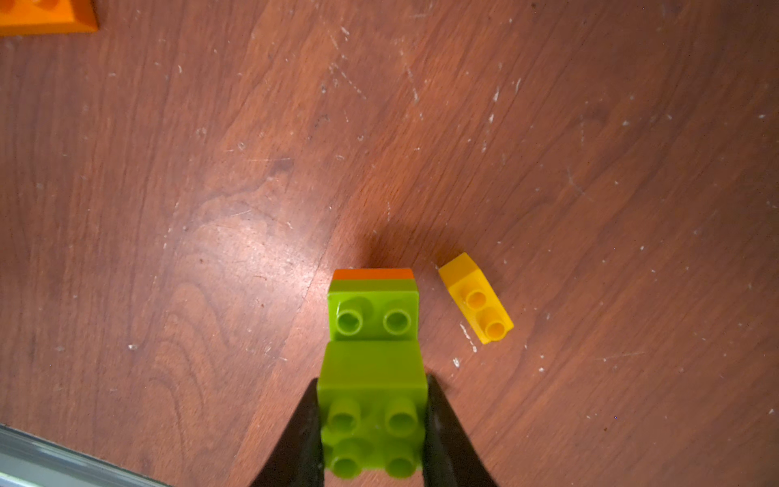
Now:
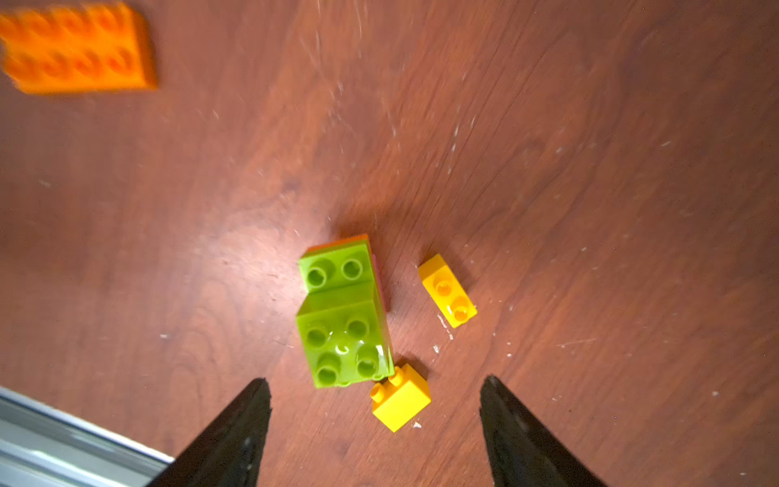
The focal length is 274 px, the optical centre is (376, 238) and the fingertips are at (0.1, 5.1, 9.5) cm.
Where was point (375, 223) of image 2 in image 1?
[388, 213]
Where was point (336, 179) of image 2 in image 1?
[340, 157]
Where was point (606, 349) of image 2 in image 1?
[654, 363]
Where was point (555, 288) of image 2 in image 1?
[603, 294]
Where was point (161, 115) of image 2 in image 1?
[106, 67]
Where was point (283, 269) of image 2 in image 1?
[273, 269]
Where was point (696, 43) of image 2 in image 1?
out of view
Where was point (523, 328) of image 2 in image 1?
[560, 339]
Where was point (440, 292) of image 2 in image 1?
[471, 303]
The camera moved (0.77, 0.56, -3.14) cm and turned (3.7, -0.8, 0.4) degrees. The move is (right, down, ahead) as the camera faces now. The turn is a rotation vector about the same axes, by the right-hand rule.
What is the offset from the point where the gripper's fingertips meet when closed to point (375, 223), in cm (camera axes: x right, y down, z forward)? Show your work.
In image 1: (388, 213)
Lens distortion: small
Corrected for the turn = (388, 213) rotated by (-3.7, 0.8, -0.4) degrees = (392, 231)
Parallax in x = 392 − 375 = 17 px
Pixels from centre = 392 − 376 = 16 px
Depth = (focal length × move right − pixels from centre × move ahead) / parallax = (274 × 0.77 − 16 × (-3.14)) / 17 = (210.98 − (-50.24)) / 17 = 261.22 / 17 = 15.4 cm
Right of the camera = (x − centre x) × depth / focal length = (375 − 376) × 15.4 / 274 = -0.1 cm
Down from the camera = (y − centre y) × depth / focal length = (223 − 238) × 15.4 / 274 = -0.8 cm
From the fingertips = (right, down, depth) − fingertips = (-0.1, -0.8, 15.4) − (0.1, 5.1, 9.5) = (-0.2, -5.9, 5.9) cm
Between the fingers? no
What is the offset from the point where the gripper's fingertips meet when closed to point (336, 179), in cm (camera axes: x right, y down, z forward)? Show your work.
In image 1: (340, 157)
Lens distortion: small
Corrected for the turn = (340, 157) rotated by (-3.7, 0.8, -0.4) degrees = (344, 176)
Parallax in x = 344 − 336 = 8 px, too small to triangulate
Depth by eye ≈ 15.2 cm
Right of the camera ≈ -2.2 cm
Down from the camera ≈ -3.0 cm
From the fingertips = (right, down, depth) − fingertips = (-2.2, -3.0, 15.2) − (0.1, 5.1, 9.5) = (-2.3, -8.1, 5.7) cm
Between the fingers? no
